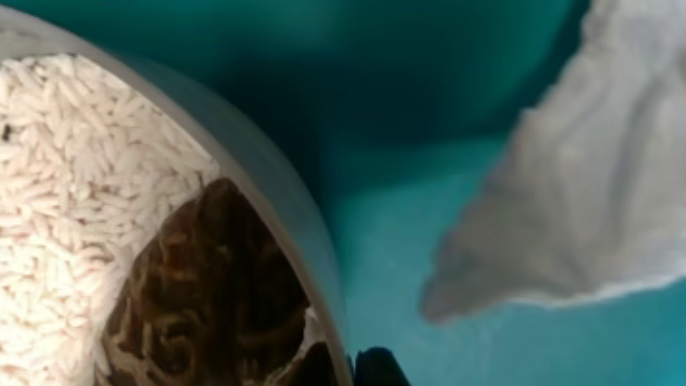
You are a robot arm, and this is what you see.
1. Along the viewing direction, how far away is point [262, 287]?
10.9 cm
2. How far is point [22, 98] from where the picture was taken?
11.4 cm
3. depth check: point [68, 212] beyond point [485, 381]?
no
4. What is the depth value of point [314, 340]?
11.0 cm
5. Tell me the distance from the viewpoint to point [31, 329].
12.3 cm
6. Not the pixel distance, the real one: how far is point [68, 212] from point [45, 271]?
1.3 cm
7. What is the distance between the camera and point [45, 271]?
12.1 cm
